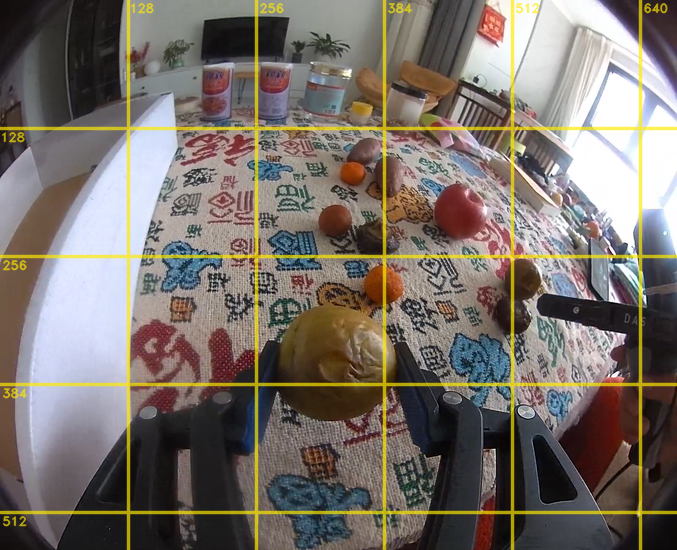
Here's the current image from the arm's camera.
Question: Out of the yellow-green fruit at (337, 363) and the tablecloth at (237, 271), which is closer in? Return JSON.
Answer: {"answer": "yellow-green fruit"}

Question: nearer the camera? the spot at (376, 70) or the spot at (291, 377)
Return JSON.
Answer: {"answer": "spot at (291, 377)"}

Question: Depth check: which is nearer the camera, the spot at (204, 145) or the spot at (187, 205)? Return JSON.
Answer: {"answer": "spot at (187, 205)"}

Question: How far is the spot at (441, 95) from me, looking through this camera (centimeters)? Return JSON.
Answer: {"answer_cm": 177.5}

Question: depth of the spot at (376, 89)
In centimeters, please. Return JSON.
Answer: {"answer_cm": 165.7}

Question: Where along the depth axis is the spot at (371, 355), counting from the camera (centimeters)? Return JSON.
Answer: {"answer_cm": 9.3}

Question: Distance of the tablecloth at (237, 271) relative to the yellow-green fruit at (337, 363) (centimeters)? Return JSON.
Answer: {"answer_cm": 15.2}

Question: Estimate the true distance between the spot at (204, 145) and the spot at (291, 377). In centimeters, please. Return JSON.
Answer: {"answer_cm": 39.8}

